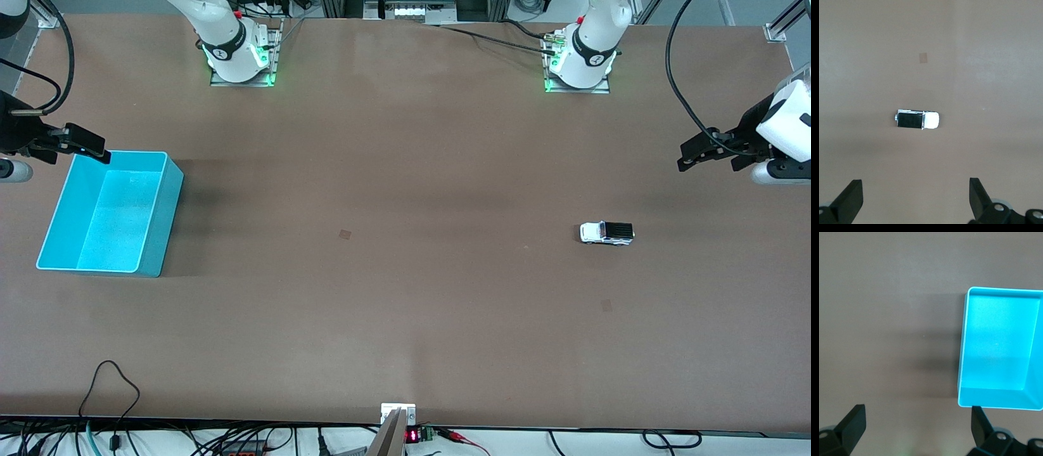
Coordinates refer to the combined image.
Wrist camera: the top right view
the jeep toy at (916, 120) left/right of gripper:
left
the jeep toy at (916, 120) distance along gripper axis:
0.361 m
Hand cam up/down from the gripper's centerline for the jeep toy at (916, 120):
up
